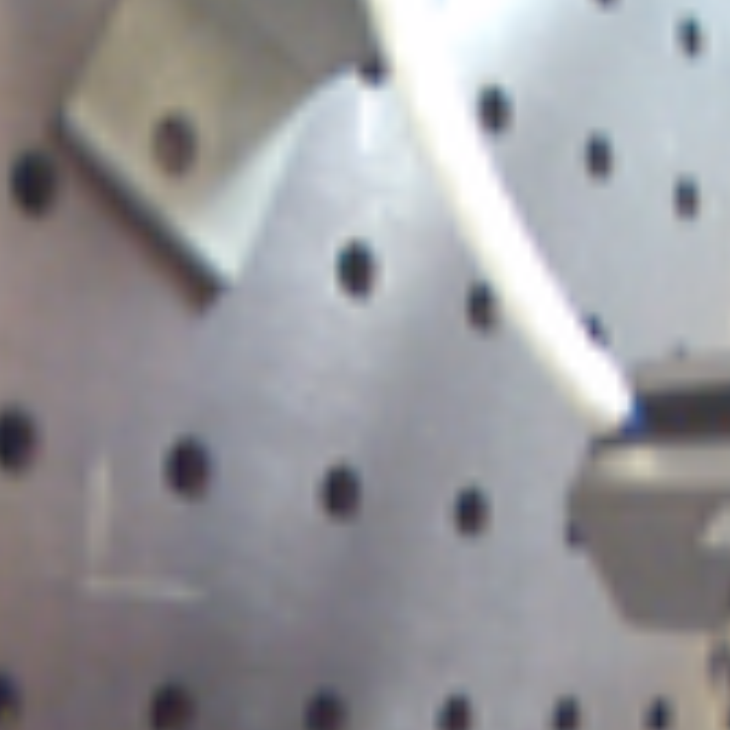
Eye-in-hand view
- Which one is deeper in the image, the spot at pixel x=713, y=288 or the fixture at x=179, y=70? Reply in plain English.
- The spot at pixel x=713, y=288, I'd say.
- Say the depth of the spot at pixel x=103, y=441. Reply in plain English.
- I'd estimate 0.142 m.
- distance camera the spot at pixel x=473, y=288
Reply in plain English.
- Its depth is about 0.184 m.
- Need the farther of the spot at pixel x=92, y=517 and the spot at pixel x=517, y=626 from the camera. Reply in plain English.
- The spot at pixel x=517, y=626 is deeper.
- Guess how far the spot at pixel x=5, y=637 is from the lens. Reply in plain English.
- It's roughly 0.133 m from the lens.
- Give me the depth of the spot at pixel x=299, y=288. Reply in plain English.
- Roughly 0.160 m from the viewpoint.
- Compute the norm of the vector from the fixture at x=179, y=70 to the spot at pixel x=299, y=288. Reply in plain English.
- I'd say 0.029 m.
